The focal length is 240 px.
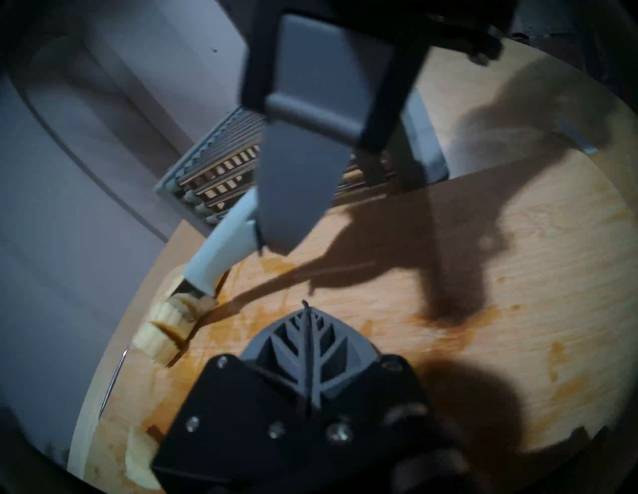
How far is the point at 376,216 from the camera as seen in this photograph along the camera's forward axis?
0.148 m

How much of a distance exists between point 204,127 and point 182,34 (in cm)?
146.5

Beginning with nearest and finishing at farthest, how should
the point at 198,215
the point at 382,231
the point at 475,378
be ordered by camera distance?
the point at 475,378
the point at 382,231
the point at 198,215

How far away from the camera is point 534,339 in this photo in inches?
2.66

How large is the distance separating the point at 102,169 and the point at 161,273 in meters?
1.493

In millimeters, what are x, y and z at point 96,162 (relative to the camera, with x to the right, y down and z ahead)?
(-1286, -494, 1226)

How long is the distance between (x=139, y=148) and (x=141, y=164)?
0.125 meters

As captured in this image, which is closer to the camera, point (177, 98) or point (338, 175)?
point (338, 175)

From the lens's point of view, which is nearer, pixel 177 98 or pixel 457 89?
pixel 457 89

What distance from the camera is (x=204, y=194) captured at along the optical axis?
0.221 meters

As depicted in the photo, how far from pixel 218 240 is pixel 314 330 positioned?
5.8cm

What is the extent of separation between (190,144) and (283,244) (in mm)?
2010

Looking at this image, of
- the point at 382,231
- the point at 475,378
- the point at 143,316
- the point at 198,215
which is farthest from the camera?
the point at 143,316

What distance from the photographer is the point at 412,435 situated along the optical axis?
4.4cm

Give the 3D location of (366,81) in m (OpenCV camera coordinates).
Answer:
(0.014, -0.042, 0.058)

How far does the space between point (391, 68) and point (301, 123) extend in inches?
1.09

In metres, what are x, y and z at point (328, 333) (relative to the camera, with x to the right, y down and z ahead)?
(0.007, 0.037, 0.100)

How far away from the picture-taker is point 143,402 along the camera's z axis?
0.464 ft

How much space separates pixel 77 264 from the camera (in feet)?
2.960

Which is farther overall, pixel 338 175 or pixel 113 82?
pixel 113 82

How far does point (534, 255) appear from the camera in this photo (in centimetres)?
8.5

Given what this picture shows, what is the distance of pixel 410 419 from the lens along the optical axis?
0.048 m

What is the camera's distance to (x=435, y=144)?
156 mm
